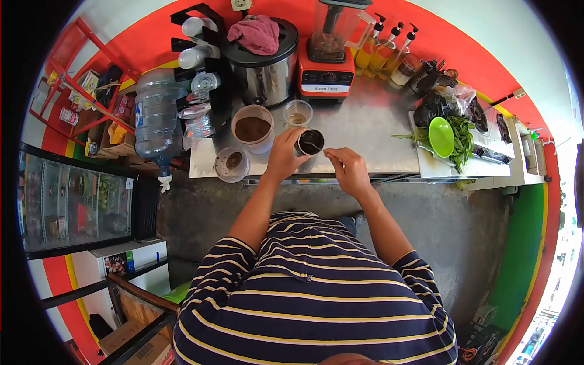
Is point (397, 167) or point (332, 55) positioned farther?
point (397, 167)

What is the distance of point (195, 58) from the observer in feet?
1.084

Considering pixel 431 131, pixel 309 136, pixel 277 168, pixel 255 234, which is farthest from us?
pixel 431 131

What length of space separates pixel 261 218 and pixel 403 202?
1395 millimetres

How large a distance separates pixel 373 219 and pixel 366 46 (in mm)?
611

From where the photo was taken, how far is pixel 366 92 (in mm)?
813

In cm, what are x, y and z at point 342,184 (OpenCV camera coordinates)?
(9.2, -0.2, 43.2)

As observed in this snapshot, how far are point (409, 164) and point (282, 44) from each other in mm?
628

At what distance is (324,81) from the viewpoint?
545mm

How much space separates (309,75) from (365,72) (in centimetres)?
32.5

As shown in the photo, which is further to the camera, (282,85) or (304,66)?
(282,85)

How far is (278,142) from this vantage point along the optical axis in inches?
19.05

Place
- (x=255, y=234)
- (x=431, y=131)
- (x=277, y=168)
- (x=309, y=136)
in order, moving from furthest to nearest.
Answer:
1. (x=431, y=131)
2. (x=309, y=136)
3. (x=277, y=168)
4. (x=255, y=234)

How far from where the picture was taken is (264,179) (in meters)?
0.470

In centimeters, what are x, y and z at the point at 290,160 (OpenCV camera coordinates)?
(-3.4, -6.3, 48.4)

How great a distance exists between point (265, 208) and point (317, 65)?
0.458 m

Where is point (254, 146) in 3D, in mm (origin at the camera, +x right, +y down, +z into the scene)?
(-158, -121, 574)

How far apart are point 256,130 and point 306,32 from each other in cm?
40.9

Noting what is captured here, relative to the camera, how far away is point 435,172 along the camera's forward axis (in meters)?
0.655

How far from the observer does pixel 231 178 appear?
59.3 centimetres

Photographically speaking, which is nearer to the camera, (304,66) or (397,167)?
(304,66)

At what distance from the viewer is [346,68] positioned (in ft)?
1.672

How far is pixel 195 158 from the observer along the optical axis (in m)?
0.732
